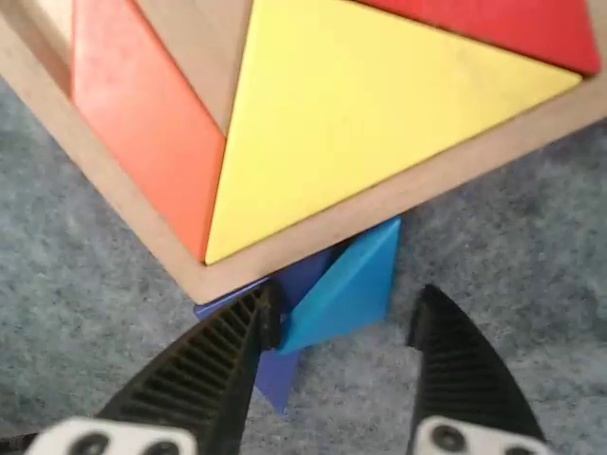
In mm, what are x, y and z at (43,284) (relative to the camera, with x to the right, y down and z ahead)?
(-79, 19, 134)

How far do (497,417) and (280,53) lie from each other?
8.3 centimetres

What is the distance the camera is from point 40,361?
0.150 meters

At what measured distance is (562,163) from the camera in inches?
4.29

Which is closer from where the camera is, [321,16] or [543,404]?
[321,16]

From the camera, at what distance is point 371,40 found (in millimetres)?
88

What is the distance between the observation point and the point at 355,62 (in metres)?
0.090

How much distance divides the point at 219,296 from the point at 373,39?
77 mm

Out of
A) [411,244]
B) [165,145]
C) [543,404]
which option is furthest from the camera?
[543,404]

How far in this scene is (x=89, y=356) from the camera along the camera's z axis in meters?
0.148

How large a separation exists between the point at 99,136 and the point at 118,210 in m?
0.019

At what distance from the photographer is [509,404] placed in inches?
3.28

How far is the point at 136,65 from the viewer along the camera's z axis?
9.4cm

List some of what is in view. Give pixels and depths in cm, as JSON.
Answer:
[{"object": "light blue triangle", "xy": [346, 283], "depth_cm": 11.2}]

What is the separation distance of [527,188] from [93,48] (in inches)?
4.28

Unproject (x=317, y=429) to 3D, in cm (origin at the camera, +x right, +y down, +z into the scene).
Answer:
(0.7, 7.6, 15.8)

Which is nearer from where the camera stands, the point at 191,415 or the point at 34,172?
the point at 191,415

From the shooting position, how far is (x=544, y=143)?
0.096 metres
